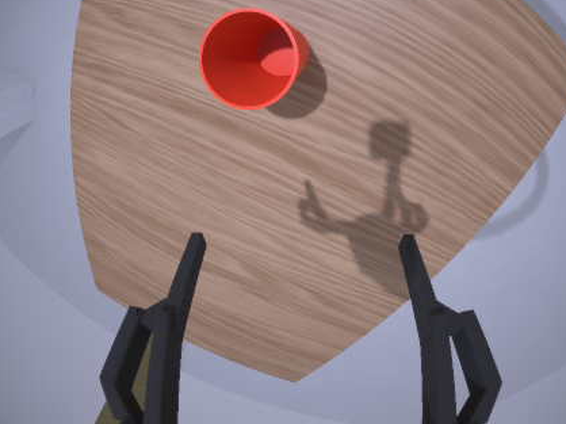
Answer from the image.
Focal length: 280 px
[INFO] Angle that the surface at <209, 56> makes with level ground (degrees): 85
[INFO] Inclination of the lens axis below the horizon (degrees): 53
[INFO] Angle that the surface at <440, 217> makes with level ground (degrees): 0
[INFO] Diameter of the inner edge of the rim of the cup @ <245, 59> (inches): 3.0
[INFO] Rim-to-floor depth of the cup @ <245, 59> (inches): 4.7
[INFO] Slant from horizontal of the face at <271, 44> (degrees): 0
